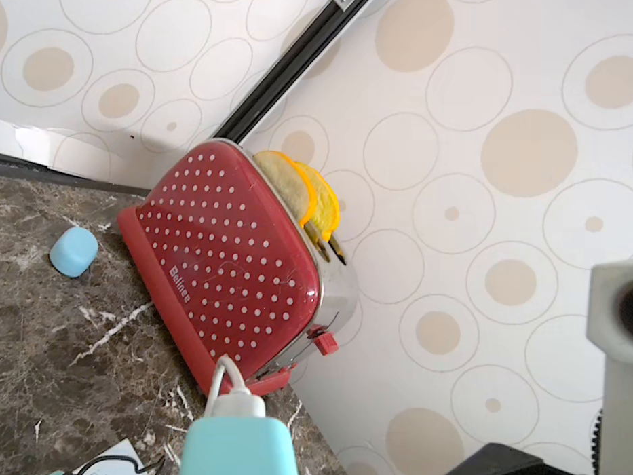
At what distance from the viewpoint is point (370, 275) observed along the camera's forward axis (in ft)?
2.354

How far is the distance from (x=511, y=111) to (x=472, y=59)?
86 millimetres

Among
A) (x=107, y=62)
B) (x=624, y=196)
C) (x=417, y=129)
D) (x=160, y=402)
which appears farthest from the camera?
(x=417, y=129)

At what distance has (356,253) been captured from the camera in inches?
28.51

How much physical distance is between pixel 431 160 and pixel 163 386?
470 mm

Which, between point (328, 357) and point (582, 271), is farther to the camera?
point (328, 357)

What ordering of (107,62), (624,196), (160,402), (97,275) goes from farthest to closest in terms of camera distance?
(624,196), (107,62), (97,275), (160,402)

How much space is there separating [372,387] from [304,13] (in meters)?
0.533

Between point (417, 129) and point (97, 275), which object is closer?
point (97, 275)

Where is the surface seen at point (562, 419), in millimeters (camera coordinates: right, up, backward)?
(306, -222, -645)

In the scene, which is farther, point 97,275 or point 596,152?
point 596,152

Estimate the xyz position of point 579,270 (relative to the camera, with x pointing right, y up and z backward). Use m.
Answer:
(0.320, -0.042, -0.643)

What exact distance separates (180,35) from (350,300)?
37.6 cm

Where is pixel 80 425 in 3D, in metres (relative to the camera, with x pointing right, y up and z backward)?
(-0.199, -0.148, -0.346)

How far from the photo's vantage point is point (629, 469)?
0.181 meters

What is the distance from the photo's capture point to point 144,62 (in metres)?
0.567

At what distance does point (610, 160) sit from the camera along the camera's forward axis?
0.637 meters

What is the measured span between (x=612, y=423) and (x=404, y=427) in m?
0.551

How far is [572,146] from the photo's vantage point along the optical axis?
2.130ft

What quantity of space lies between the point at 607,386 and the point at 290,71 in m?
0.641

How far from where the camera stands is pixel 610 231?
635 mm

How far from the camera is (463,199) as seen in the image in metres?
0.683

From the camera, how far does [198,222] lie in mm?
506
